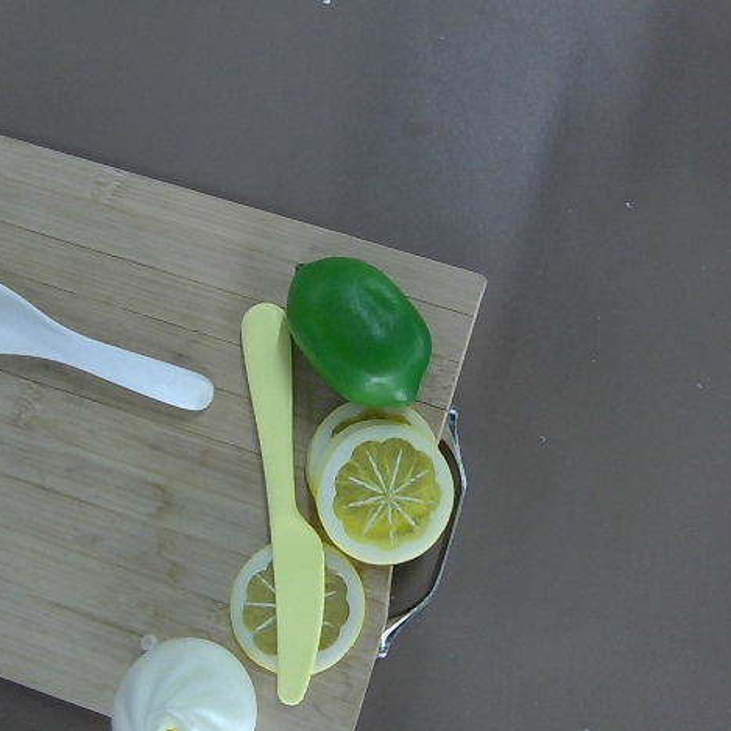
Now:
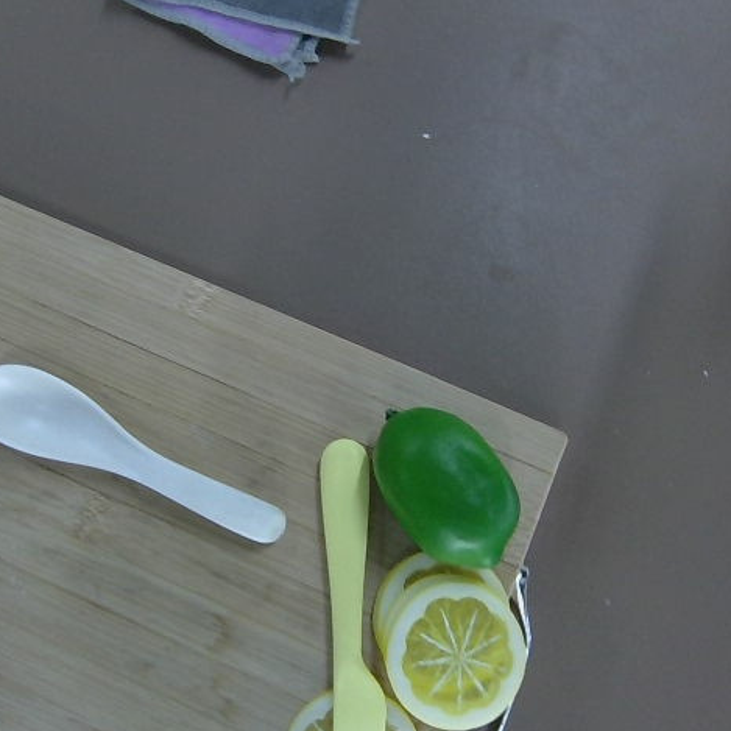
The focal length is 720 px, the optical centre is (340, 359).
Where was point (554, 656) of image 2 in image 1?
[492, 496]
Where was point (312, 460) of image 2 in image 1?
[235, 329]
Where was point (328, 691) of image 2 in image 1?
[267, 543]
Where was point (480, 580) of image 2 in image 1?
[406, 422]
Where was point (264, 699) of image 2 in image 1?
[208, 558]
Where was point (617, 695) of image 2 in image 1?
[559, 528]
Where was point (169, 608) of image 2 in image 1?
[110, 483]
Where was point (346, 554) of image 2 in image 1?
[274, 412]
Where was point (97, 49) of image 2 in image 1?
out of view
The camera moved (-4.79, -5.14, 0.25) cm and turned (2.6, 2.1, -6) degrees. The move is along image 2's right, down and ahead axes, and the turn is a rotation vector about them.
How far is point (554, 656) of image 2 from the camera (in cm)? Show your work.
In image 1: (492, 496)
Lens distortion: small
Corrected for the turn = (492, 496) rotated by (-2.6, -2.1, 6) degrees = (449, 543)
Disparity in y = 543 - 656 = -113 px
Pixels from centre = 543 - 359 = 184 px
Depth = (focal length * move down - pixels from centre * move ahead) / disparity = (720 * (-5.14) - 184 * 0.25) / (-113) = (-3700.8 - 46) / (-113) = -3746.8 / (-113) = 33.2 cm
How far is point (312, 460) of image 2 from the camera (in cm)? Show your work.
In image 1: (235, 329)
Lens distortion: small
Corrected for the turn = (235, 329) rotated by (-2.6, -2.1, 6) degrees = (210, 349)
Disparity in y = 349 - 460 = -111 px
Pixels from centre = 349 - 359 = -10 px
Depth = (focal length * move down - pixels from centre * move ahead) / disparity = (720 * (-5.14) - (-10) * 0.25) / (-111) = (-3700.8 - (-2.5)) / (-111) = -3698.3 / (-111) = 33.3 cm
